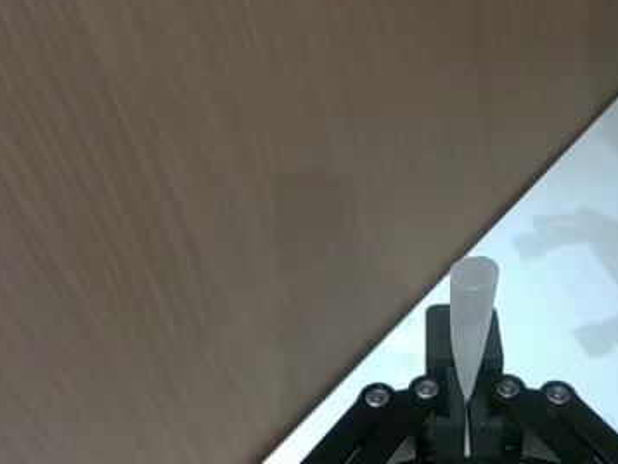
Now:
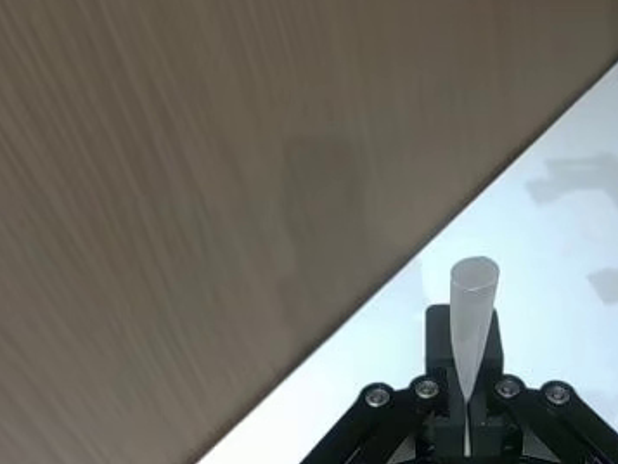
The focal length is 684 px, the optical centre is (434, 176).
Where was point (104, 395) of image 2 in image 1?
[115, 461]
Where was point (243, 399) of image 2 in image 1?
[244, 458]
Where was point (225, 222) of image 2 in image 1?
[230, 291]
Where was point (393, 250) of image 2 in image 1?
[387, 308]
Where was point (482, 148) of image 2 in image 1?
[470, 206]
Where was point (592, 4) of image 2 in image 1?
[572, 65]
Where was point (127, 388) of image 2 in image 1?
[136, 453]
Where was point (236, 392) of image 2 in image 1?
[238, 452]
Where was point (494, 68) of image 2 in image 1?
[480, 131]
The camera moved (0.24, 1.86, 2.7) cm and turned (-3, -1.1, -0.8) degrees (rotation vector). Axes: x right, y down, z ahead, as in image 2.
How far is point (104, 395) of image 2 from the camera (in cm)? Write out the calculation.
Same point in image 1: (115, 461)
Lens distortion: small
Corrected for the turn = (115, 461) rotated by (3, 1.1, 0.8) degrees = (133, 413)
Parallax in x = 133 − 104 = 29 px
Pixels from centre = 133 − 434 = -301 px
Depth = (focal length × move right − pixels from centre × move ahead) ÷ parallax = (684 × 0.24 − (-301) × 2.7) ÷ 29 = (164.16 − (-812.7)) ÷ 29 = 976.86 ÷ 29 = 33.7 cm
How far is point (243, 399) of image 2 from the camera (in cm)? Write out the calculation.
Same point in image 1: (244, 458)
Lens distortion: small
Corrected for the turn = (244, 458) rotated by (3, 1.1, 0.8) degrees = (258, 413)
Parallax in x = 258 − 243 = 15 px
Pixels from centre = 258 − 434 = -176 px
Depth = (focal length × move right − pixels from centre × move ahead) ÷ parallax = (684 × 0.24 − (-176) × 2.7) ÷ 15 = (164.16 − (-475.2)) ÷ 15 = 639.36 ÷ 15 = 42.6 cm
